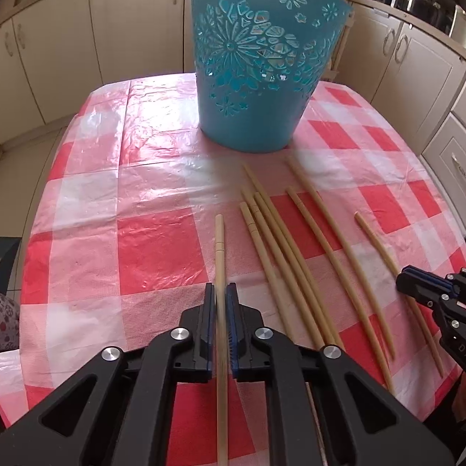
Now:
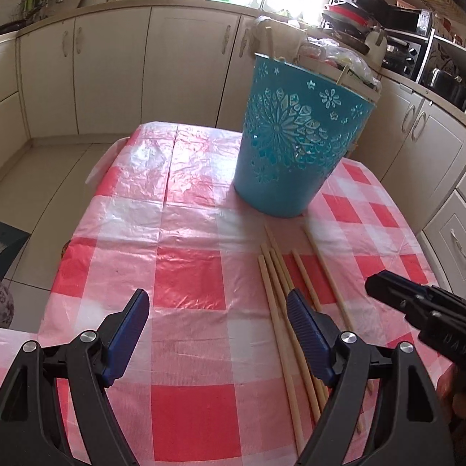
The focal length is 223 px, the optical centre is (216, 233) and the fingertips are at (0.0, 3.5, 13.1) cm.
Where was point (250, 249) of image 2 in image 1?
[228, 198]
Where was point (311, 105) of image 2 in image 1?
[268, 9]
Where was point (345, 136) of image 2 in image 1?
[321, 43]
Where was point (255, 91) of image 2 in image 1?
[196, 12]
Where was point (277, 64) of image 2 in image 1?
out of view
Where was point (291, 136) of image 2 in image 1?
[250, 51]
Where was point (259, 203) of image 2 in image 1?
[232, 140]
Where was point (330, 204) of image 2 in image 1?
[319, 131]
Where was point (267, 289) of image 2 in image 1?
[257, 245]
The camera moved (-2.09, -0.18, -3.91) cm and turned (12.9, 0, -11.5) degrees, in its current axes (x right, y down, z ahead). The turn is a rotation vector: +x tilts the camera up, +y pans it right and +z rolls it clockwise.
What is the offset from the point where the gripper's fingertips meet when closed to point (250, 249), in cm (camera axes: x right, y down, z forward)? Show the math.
Match in image 1: (228, 198)
Lens distortion: small
With the camera's turn undone = (228, 198) rotated by (-12.9, 0, 11.5) degrees = (230, 251)
Shift in x = 230 - 250 = -20 px
Pixels from centre = 230 - 216 = 14 px
Depth = (focal length * move right - pixels from centre * move ahead) / shift = (223 * (-2.09) - 14 * (-3.91)) / (-20) = (-466.07 - (-54.74)) / (-20) = -411.33 / (-20) = 20.6 cm
Right of the camera = (x - centre x) * depth / focal length = (250 - 216) * 20.6 / 223 = 3.1 cm
Down from the camera = (y - centre y) * depth / focal length = (249 - 233) * 20.6 / 223 = 1.5 cm
From the fingertips = (right, down, depth) - fingertips = (3.1, 1.5, 20.6) - (0.0, 3.5, 13.1) = (3.1, -2.0, 7.5) cm
Between the fingers? no
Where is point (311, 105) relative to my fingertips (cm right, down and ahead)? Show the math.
Match in image 1: (268, 9)
Lens distortion: too large to triangulate
Depth by eye ≈ 14.0 cm
Right of the camera ≈ 7.4 cm
Down from the camera ≈ -9.9 cm
From the fingertips = (right, down, depth) - fingertips = (7.4, -9.9, 14.0) - (0.0, 3.5, 13.1) = (7.4, -13.4, 0.9) cm
Between the fingers? no
